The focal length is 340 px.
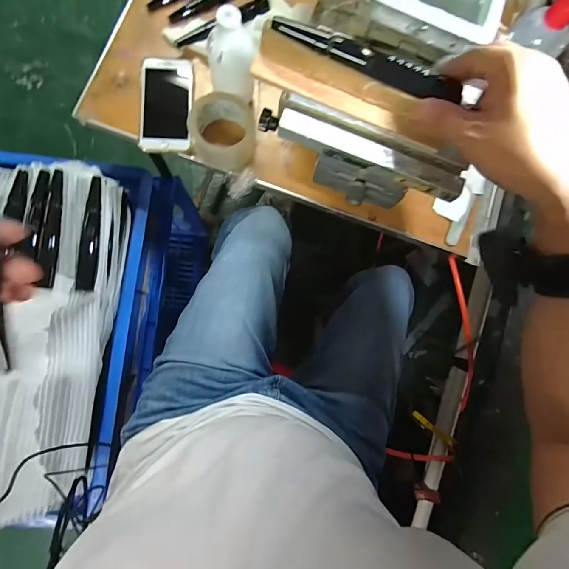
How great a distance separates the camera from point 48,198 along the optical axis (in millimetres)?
515

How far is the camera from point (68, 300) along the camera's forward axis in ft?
1.675

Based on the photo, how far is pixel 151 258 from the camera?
720 millimetres

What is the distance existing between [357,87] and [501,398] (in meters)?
0.409

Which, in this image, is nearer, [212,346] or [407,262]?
[212,346]

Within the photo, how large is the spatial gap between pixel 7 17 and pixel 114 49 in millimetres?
1276

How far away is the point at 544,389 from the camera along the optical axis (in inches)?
11.72

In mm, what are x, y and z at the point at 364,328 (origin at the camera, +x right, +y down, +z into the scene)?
(147, 80, 618)

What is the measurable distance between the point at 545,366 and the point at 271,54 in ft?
1.242

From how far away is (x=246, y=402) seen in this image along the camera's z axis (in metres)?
0.507

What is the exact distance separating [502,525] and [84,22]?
1.906 metres

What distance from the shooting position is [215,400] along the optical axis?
509mm

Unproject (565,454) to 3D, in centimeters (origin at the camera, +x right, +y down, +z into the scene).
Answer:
(23.5, 14.3, 27.9)

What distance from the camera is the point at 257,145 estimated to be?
555 millimetres

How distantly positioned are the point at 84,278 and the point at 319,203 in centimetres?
38.3

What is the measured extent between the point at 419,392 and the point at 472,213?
0.810 metres

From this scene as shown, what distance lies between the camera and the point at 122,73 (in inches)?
21.59

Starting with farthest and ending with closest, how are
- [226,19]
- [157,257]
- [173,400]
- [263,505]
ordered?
[157,257]
[173,400]
[226,19]
[263,505]

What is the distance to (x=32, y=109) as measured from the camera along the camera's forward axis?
4.055 ft

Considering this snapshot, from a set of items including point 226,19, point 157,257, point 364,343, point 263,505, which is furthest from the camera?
point 157,257

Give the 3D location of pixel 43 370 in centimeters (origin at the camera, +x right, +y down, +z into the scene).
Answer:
(-34.9, 12.5, 49.9)

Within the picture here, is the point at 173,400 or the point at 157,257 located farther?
the point at 157,257

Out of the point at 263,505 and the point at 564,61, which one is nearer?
the point at 263,505
